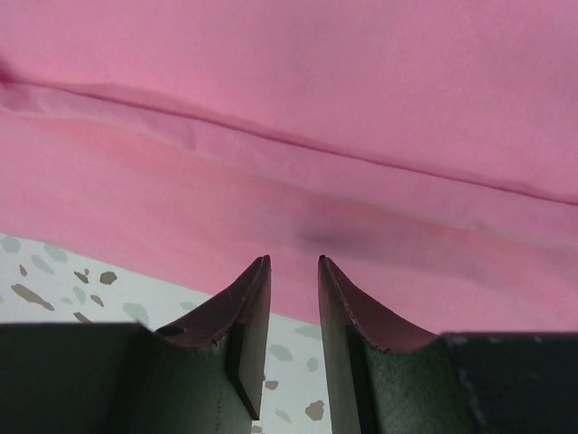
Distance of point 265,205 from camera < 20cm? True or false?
True.
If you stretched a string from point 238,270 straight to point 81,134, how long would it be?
10.4cm.
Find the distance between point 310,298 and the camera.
19.1cm.
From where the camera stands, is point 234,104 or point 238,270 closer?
Point 234,104.
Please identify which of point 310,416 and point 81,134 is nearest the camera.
Point 81,134.
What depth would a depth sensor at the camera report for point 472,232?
15.7cm.
